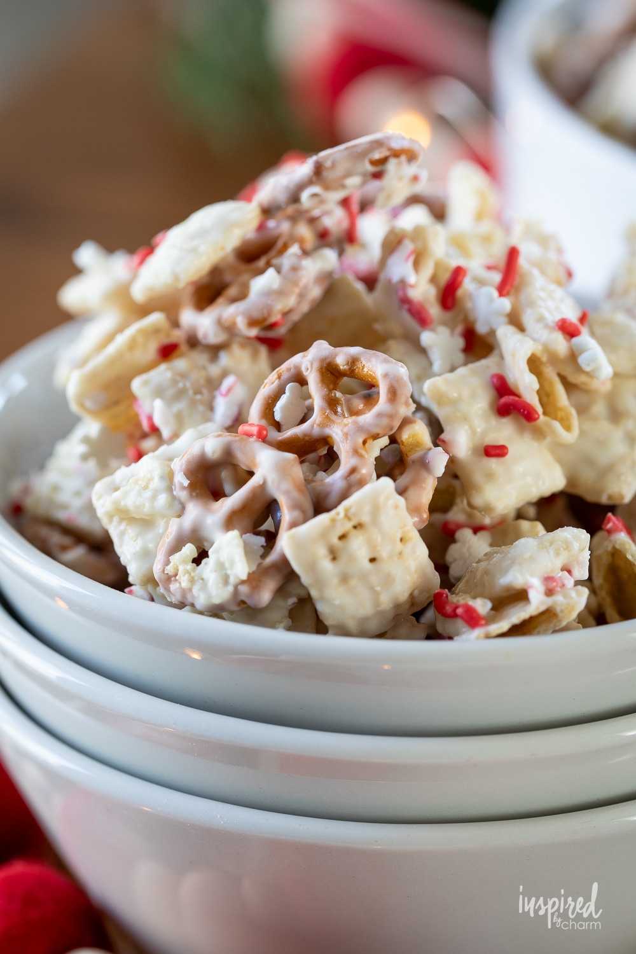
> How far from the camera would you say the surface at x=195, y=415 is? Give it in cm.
Around 27.9 centimeters.
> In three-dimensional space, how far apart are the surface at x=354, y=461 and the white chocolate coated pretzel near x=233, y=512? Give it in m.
Close to 0.021 meters.
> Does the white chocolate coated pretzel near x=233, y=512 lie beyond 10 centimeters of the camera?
Yes
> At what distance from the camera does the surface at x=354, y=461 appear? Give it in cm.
24.6 centimeters.
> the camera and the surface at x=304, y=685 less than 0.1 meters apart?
No
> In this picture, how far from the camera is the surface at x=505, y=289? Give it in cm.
Approximately 28.4 centimeters.
